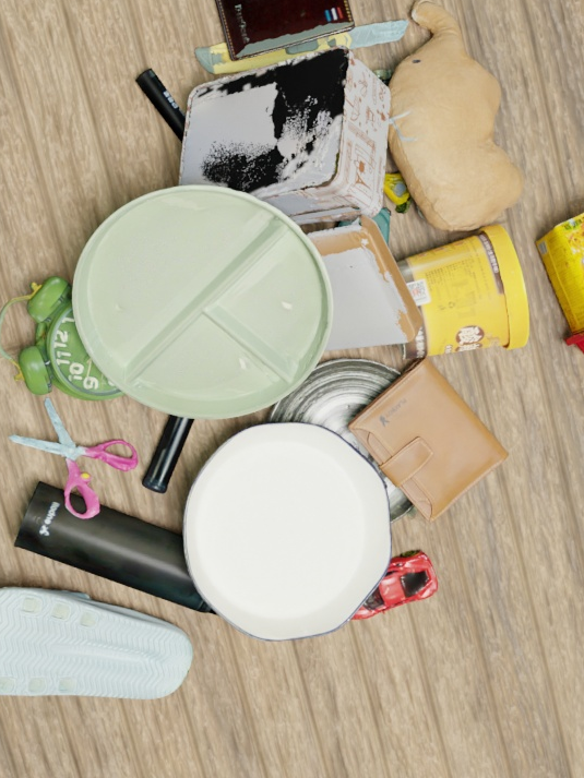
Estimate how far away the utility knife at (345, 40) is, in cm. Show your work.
Edges: (198, 61), (405, 33)
Physical size across the view ≈ 20.3 cm
Size in the image = √((405 − 198)² + (61 − 33)²) = 209 px
Focal length ≈ 1000 px
Distance from the camera = focal length × physical size ÷ size in the image = 1000 × 20.3 ÷ 209 = 97.1 cm
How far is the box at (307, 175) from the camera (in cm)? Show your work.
Edges: (288, 60), (328, 352)
Physical size across the view ≈ 26.5 cm
Size in the image = √((328 − 288)² + (352 − 60)²) = 295 px
Distance from the camera = focal length × physical size ÷ size in the image = 1000 × 26.5 ÷ 295 = 89.8 cm
